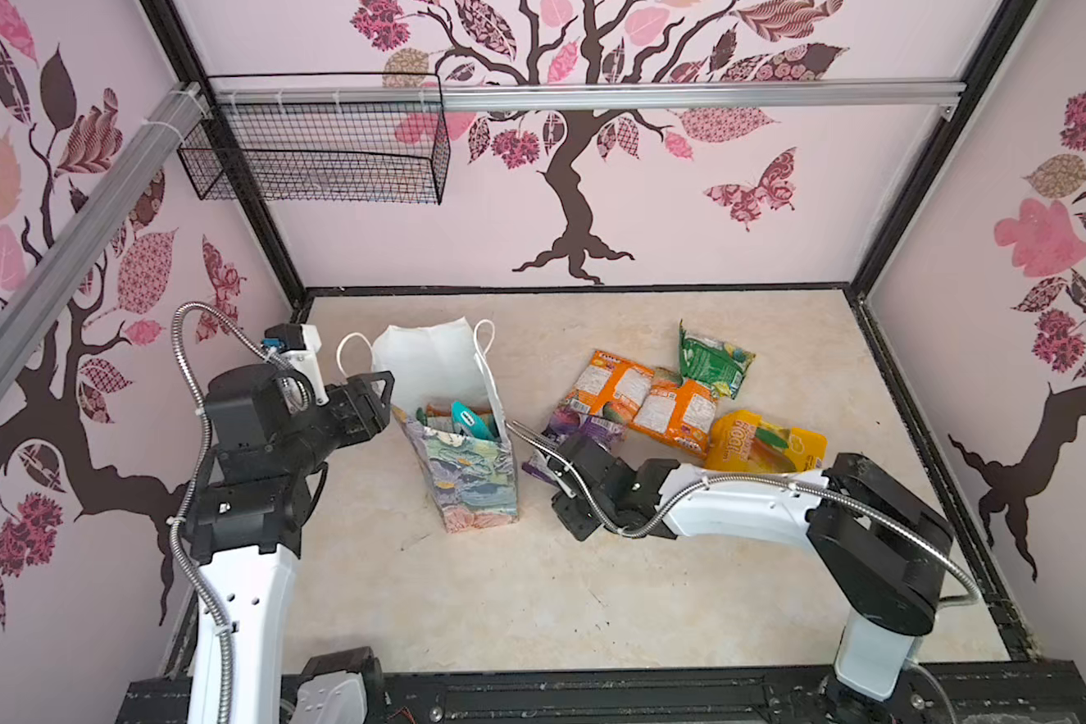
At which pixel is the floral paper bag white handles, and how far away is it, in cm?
(453, 422), 82.3 cm
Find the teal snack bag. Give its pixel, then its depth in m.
(463, 416), 0.817 m
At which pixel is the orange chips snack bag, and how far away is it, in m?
(433, 416), 0.952 m
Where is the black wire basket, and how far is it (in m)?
(307, 154), 1.228 m
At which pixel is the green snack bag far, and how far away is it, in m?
(722, 366), 1.062 m
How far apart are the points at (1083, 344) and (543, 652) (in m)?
0.810
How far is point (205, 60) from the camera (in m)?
0.900
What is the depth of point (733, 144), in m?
1.045
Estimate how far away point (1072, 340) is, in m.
0.783
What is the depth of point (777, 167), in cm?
109.3
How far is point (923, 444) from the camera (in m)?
1.054
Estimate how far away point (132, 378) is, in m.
0.786
